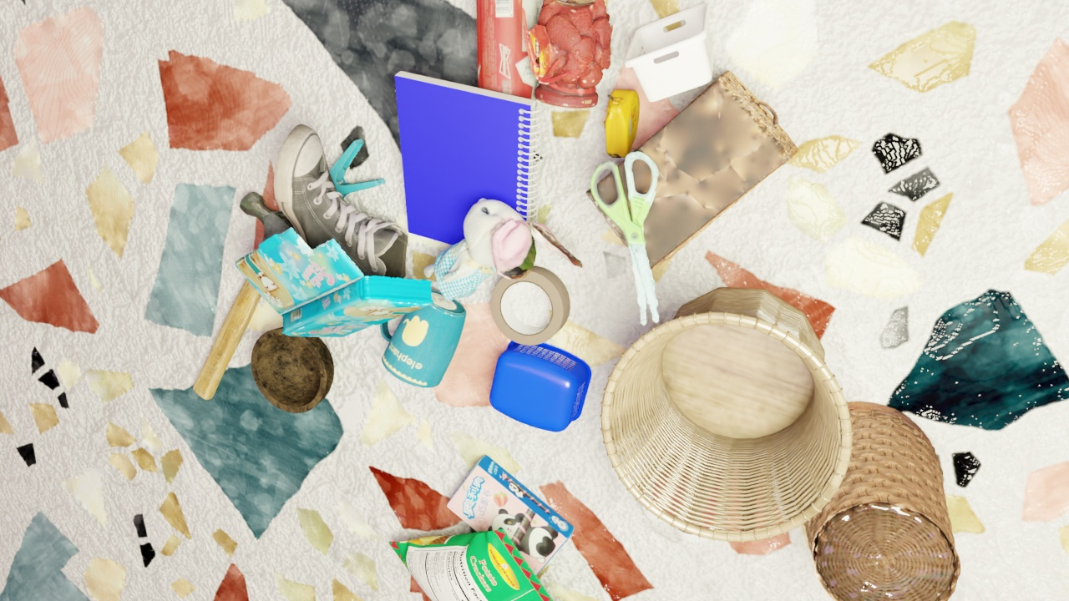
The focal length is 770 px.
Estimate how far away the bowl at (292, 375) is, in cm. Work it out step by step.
Edges: (281, 329), (281, 409)
Real size ≈ 11.1 cm
Apparent size = 409 - 329 = 80 px
Depth = focal length * real size / apparent size = 770 * 11.1 / 80 = 106.8 cm
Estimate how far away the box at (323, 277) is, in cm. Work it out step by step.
Edges: (238, 260), (429, 305)
Real size ≈ 23.6 cm
Apparent size = sqrt((429 - 238)^2 + (305 - 260)^2) = 196 px
Depth = focal length * real size / apparent size = 770 * 23.6 / 196 = 92.7 cm
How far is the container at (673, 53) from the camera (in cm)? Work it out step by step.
Edges: (624, 64), (706, 36)
Real size ≈ 8.7 cm
Apparent size = sqrt((706 - 624)^2 + (64 - 36)^2) = 87 px
Depth = focal length * real size / apparent size = 770 * 8.7 / 87 = 77.0 cm
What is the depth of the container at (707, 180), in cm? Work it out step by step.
Edges: (648, 255), (791, 139)
Real size ≈ 19.1 cm
Apparent size = sqrt((791 - 648)^2 + (255 - 139)^2) = 184 px
Depth = focal length * real size / apparent size = 770 * 19.1 / 184 = 79.9 cm
